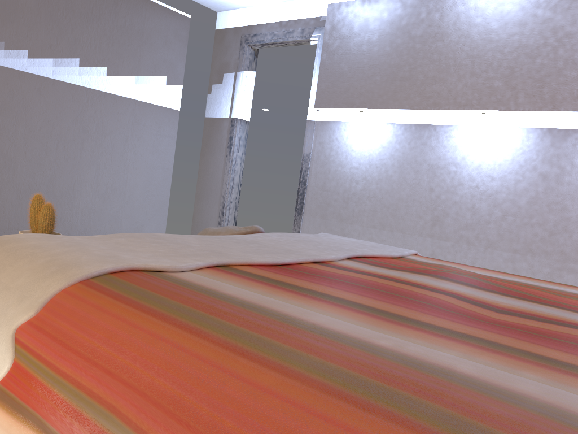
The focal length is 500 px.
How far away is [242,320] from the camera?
0.87m

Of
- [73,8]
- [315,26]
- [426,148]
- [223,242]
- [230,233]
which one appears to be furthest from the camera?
[315,26]

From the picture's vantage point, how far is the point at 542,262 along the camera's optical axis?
3195 mm

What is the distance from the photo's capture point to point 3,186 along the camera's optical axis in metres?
3.75

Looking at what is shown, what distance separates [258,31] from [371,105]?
1659 mm

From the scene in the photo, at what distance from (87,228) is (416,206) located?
277 centimetres

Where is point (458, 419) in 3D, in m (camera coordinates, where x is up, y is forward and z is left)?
(-0.24, 0.59, -0.20)

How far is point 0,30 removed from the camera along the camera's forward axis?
11.8 feet

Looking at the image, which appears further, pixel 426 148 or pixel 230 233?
pixel 426 148

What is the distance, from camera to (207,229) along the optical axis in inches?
88.7

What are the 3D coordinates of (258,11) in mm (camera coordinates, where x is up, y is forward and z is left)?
(1965, 4780, 294)

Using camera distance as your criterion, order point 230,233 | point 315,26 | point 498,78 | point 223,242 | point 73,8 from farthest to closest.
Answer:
point 315,26
point 73,8
point 498,78
point 230,233
point 223,242

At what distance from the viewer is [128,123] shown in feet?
14.8

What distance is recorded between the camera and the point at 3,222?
149 inches

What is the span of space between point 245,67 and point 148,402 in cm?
449

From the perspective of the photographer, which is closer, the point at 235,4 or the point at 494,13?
the point at 494,13

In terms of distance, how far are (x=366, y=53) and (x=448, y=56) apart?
0.65 m

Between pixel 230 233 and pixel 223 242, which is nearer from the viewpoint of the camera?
pixel 223 242

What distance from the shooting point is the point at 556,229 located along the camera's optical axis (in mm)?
3149

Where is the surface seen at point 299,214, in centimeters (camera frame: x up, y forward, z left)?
(2, 439, -9)

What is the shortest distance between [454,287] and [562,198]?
2.07 metres

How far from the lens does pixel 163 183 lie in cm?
490

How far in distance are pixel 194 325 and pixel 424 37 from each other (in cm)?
322
